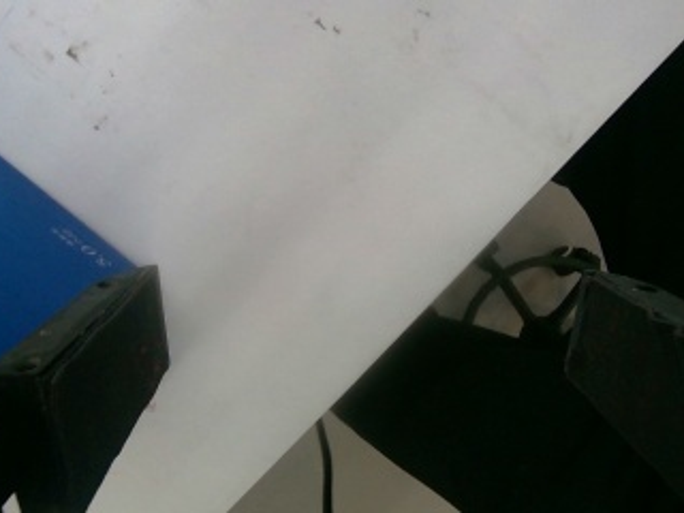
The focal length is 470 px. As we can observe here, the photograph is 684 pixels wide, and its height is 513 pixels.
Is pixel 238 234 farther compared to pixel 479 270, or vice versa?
pixel 479 270

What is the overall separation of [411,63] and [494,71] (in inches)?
2.15

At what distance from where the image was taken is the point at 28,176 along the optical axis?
27.0 centimetres

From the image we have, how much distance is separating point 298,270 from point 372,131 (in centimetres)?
10.1

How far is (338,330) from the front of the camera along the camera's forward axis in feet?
1.027

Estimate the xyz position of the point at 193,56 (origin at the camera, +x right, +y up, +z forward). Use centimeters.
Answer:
(-8.9, 12.0, 27.4)

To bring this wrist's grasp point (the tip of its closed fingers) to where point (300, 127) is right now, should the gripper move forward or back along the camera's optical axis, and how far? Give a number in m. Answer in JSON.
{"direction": "forward", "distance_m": 0.174}

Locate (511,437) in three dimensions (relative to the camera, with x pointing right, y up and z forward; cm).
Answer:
(15.1, -16.1, 42.0)

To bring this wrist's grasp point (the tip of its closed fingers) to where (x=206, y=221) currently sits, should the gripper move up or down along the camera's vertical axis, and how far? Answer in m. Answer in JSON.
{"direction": "up", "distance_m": 0.030}

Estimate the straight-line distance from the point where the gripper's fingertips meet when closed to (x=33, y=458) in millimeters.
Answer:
73

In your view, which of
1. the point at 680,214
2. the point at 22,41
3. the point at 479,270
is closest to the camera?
the point at 22,41

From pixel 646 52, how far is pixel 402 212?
19.2cm

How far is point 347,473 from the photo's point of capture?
1005 mm

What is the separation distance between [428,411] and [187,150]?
0.348m

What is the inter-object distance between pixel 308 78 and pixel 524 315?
0.889 meters

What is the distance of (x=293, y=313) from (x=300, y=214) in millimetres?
65

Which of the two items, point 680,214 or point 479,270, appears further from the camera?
point 479,270

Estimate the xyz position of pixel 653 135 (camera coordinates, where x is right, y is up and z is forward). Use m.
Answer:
(0.300, 0.117, 0.461)

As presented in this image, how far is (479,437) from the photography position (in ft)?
1.439

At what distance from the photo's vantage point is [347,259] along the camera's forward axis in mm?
306

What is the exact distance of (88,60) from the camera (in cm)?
26.8

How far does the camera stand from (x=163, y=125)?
277 millimetres

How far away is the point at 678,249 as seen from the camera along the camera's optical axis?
17.71 inches

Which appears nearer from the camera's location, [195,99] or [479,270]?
[195,99]

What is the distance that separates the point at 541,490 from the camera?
395 millimetres

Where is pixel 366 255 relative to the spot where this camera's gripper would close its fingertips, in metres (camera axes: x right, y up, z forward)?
(0.012, 0.008, 0.193)

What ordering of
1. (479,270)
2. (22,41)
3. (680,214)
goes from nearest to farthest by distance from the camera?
(22,41) → (680,214) → (479,270)
